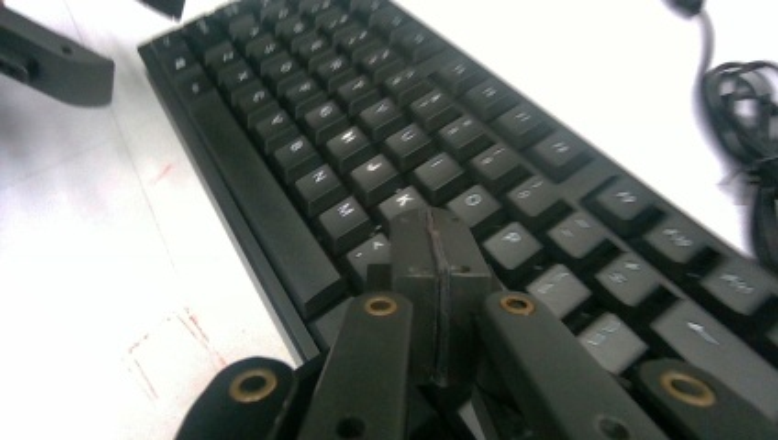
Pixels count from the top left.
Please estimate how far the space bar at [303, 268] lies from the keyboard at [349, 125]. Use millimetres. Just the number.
65
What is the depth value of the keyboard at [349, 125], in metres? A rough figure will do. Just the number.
0.16
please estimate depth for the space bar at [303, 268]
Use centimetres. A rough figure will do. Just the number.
13
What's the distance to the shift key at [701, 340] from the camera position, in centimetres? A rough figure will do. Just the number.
11
